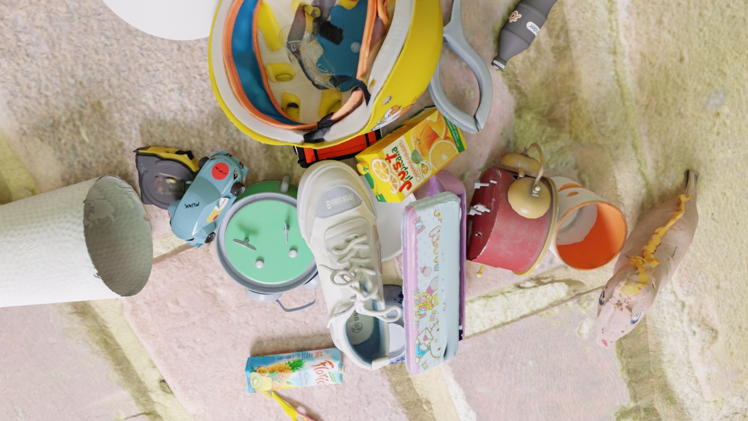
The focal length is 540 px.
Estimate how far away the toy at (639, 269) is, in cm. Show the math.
Opposite edges: (697, 177), (595, 341)
True size: about 21.3 cm
Apparent size = sqrt((697 - 595)^2 + (341 - 177)^2) = 193 px
Distance from the camera = focal length * true size / apparent size = 540 * 21.3 / 193 = 59.6 cm
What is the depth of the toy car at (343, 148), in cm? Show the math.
Opposite edges: (296, 153), (382, 135)
True size: about 9.9 cm
Apparent size = sqrt((382 - 296)^2 + (153 - 135)^2) = 88 px
Distance from the camera = focal length * true size / apparent size = 540 * 9.9 / 88 = 60.8 cm
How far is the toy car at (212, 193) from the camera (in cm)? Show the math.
Opposite edges: (234, 156), (180, 238)
True size: about 10.5 cm
Apparent size = sqrt((234 - 180)^2 + (238 - 156)^2) = 98 px
Distance from the camera = focal length * true size / apparent size = 540 * 10.5 / 98 = 57.9 cm
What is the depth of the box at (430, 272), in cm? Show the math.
Opposite edges: (435, 175), (435, 366)
True size: about 22.0 cm
Apparent size = 366 - 175 = 191 px
Distance from the camera = focal length * true size / apparent size = 540 * 22.0 / 191 = 62.2 cm
